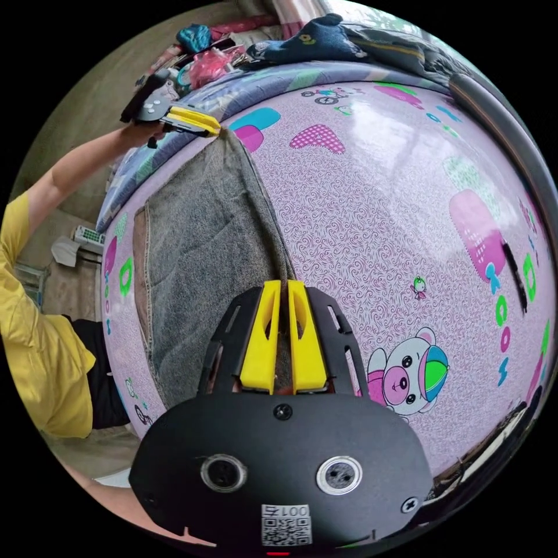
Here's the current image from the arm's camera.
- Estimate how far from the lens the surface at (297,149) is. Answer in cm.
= 18
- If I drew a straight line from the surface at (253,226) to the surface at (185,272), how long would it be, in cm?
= 10
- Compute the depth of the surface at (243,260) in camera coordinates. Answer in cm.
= 17
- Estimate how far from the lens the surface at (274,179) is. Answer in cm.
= 18
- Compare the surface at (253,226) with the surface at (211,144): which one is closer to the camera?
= surface at (253,226)
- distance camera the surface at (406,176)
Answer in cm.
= 14
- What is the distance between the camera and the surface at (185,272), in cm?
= 19
